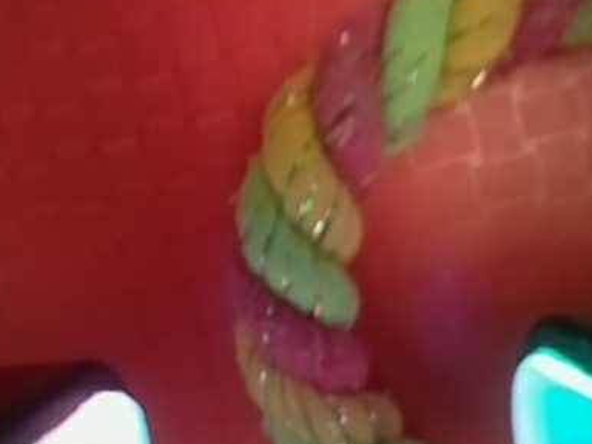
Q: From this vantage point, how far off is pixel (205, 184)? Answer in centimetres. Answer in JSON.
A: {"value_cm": 8.6}
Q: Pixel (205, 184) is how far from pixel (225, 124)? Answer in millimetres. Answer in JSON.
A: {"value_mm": 10}
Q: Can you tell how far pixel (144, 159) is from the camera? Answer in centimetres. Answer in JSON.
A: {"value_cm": 8.6}
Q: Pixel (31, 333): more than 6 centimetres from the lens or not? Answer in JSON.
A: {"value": true}
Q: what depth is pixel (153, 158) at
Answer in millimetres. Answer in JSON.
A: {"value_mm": 86}
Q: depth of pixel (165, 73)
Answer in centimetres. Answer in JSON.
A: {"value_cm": 8.4}
